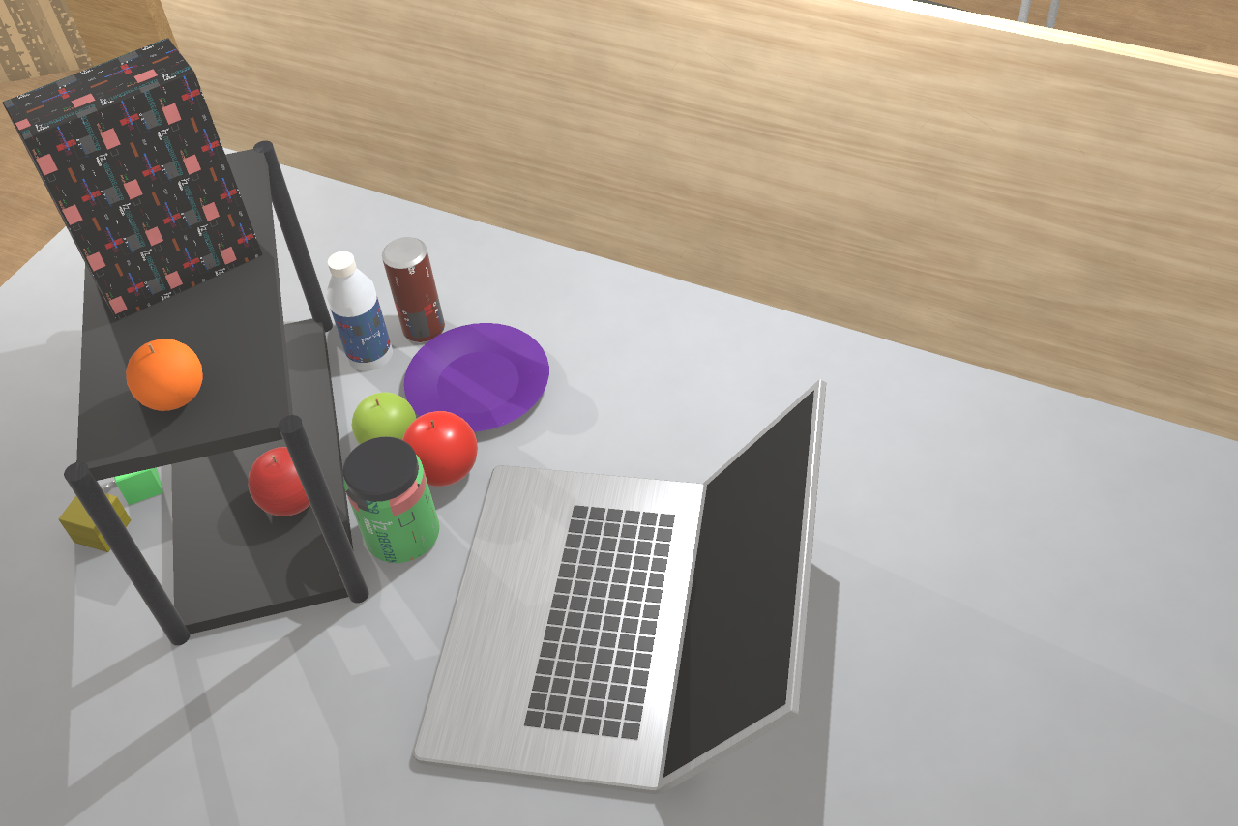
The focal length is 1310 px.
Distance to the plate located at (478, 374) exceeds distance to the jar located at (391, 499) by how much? 0.8 feet.
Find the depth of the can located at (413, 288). 5.0 feet.
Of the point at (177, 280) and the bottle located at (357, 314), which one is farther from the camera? The bottle located at (357, 314).
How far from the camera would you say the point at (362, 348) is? 5.1 feet.
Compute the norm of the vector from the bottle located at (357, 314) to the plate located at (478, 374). 0.5 feet.
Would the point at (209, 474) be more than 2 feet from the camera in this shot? Yes.
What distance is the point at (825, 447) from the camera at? 4.8 feet.
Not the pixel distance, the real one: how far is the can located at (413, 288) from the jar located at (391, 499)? 1.0 feet.
